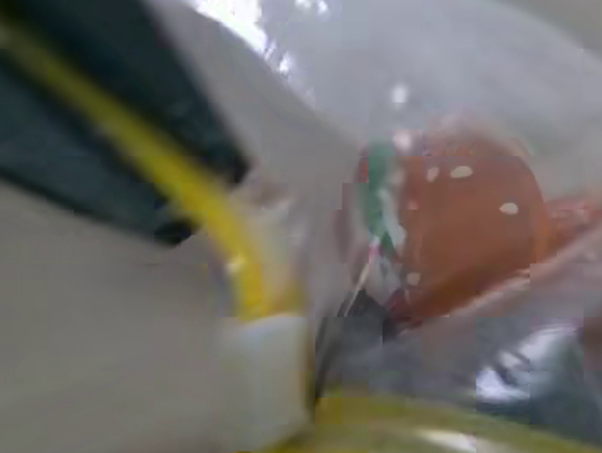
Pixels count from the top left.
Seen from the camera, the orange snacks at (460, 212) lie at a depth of 10 cm.
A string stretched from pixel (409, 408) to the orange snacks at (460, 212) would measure 4 cm.
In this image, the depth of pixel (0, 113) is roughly 8 cm.
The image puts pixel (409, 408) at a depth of 6 cm.
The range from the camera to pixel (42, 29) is 8 cm.
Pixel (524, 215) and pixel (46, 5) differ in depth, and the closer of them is pixel (46, 5).
